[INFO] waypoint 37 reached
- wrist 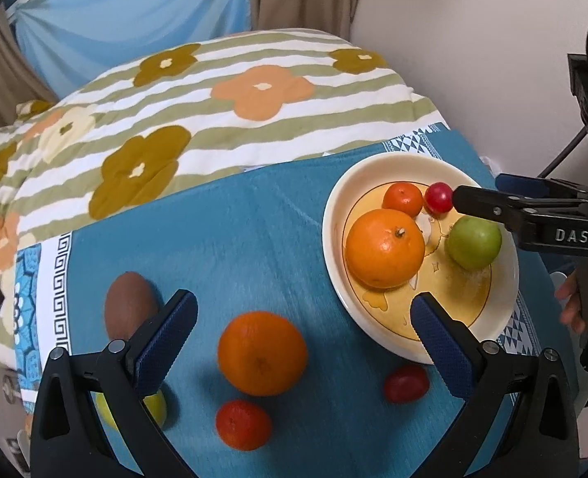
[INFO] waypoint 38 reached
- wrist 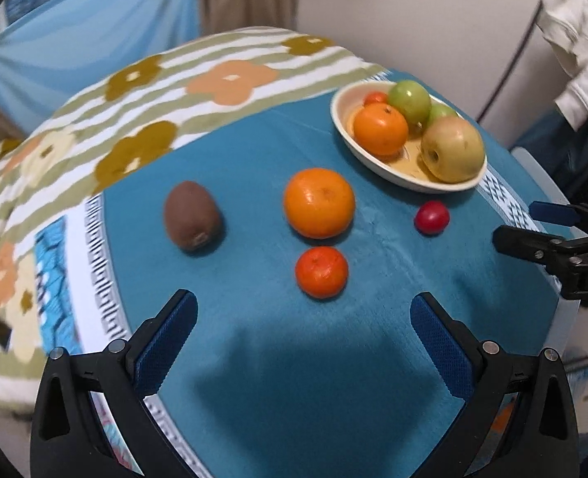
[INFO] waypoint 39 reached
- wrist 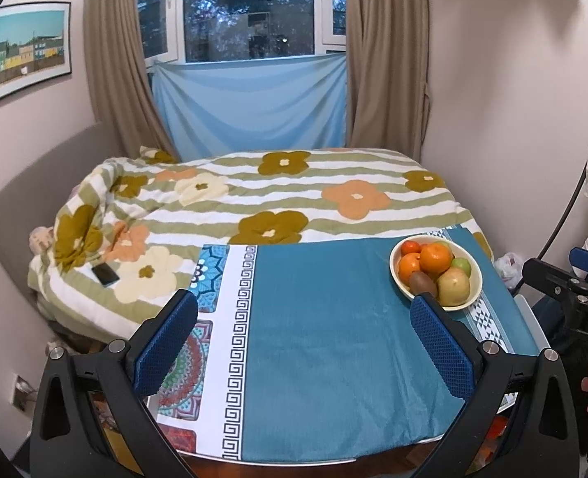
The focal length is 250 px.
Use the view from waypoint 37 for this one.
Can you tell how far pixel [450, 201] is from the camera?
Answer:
209 millimeters
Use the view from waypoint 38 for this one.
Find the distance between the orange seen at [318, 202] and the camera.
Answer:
181 millimeters
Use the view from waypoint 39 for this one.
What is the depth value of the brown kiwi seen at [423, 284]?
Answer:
374 millimeters
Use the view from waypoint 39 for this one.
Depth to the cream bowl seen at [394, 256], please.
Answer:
463 millimeters
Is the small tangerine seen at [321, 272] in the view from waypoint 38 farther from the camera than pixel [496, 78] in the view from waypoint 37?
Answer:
no
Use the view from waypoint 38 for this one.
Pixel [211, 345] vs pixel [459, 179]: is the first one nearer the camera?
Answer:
yes
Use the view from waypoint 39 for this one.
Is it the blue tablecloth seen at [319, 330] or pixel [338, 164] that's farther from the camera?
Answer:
pixel [338, 164]
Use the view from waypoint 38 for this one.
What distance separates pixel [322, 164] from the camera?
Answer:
252 millimeters
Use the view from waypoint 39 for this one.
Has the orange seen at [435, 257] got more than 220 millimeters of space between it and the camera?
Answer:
yes
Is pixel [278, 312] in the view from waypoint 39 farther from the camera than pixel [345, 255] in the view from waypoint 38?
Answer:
yes
